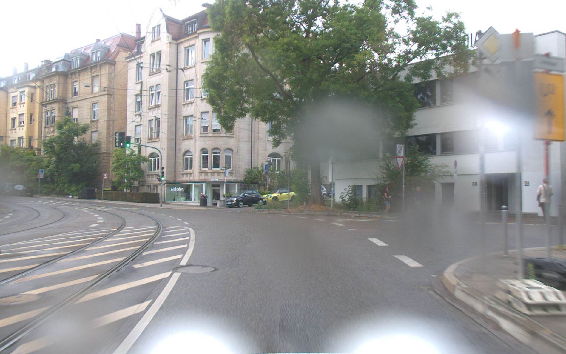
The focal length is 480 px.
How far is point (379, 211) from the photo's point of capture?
26065 mm

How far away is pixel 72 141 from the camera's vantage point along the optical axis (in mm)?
62488

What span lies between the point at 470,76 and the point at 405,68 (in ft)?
16.3

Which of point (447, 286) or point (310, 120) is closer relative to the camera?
point (447, 286)

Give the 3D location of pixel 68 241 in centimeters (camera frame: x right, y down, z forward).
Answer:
(-616, 177, 1386)

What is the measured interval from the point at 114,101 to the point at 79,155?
851 centimetres

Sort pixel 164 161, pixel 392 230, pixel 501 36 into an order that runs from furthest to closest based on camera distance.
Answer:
1. pixel 164 161
2. pixel 392 230
3. pixel 501 36

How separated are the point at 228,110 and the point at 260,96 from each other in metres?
2.46

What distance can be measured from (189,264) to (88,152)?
63.0 m

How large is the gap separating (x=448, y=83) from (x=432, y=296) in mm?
27581

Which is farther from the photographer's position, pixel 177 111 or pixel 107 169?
pixel 107 169

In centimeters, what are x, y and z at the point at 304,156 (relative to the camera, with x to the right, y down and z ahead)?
(121, -110, 2739)

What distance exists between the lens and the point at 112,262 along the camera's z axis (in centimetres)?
941

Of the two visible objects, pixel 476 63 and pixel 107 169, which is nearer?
pixel 476 63

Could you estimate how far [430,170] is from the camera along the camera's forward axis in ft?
105

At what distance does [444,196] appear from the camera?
31.5 meters

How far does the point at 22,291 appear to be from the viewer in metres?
6.99

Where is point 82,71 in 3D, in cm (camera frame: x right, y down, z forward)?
(-2856, -1433, 6871)

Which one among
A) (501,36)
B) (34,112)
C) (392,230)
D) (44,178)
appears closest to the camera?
(501,36)

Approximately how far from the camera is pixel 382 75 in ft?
95.9

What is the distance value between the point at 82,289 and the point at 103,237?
8.08m

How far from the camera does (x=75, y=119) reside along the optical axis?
7043 cm

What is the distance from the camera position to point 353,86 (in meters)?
23.8
